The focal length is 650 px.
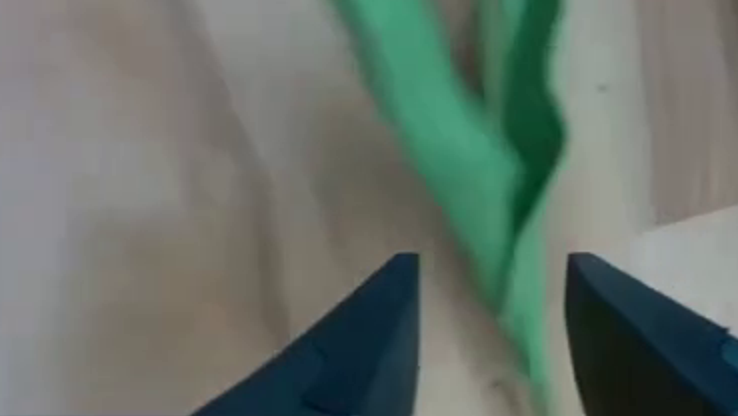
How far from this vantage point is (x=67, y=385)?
135mm

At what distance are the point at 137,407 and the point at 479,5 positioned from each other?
10.5 centimetres

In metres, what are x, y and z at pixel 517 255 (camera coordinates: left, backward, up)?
(-0.030, -0.128, -0.009)

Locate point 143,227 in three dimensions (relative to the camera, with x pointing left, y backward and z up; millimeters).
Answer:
(44, -133, -3)

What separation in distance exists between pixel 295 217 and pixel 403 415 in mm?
58

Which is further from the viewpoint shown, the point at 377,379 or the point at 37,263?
the point at 37,263

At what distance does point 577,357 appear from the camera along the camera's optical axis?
0.316ft

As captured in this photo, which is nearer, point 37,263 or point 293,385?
point 293,385

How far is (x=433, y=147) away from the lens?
0.121 meters

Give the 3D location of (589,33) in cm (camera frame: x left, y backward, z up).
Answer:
(-4.7, -13.4, 3.8)

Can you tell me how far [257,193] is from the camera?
0.439 feet

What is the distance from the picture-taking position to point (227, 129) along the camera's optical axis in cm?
13.2

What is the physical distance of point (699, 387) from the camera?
62 mm

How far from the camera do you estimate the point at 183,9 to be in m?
0.130

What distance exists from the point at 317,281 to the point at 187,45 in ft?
0.175

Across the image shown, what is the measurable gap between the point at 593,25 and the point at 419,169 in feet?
0.168

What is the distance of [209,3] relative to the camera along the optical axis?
130mm

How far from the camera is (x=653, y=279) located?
0.138 m

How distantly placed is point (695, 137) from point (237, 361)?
10.9 cm

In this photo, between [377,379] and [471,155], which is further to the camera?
[471,155]

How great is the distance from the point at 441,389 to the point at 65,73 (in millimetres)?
98
